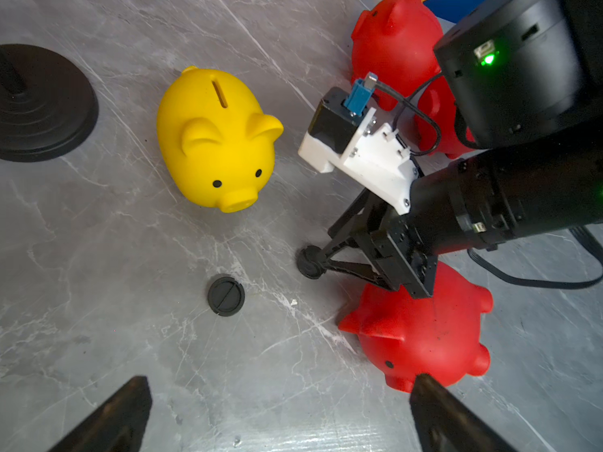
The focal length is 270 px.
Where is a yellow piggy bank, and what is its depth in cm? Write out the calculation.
Location: (217, 140)
Endpoints: (156, 123), (275, 156)
Size in pixels = sqrt((275 - 156)^2 + (156 - 123)^2) = 123 px
Real size: about 10.0 cm
Depth = focal length * real size / size in pixels = 270 * 10.0 / 123 = 22.0 cm
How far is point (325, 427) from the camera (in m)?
0.267
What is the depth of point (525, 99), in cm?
12.5
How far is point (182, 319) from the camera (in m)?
0.256
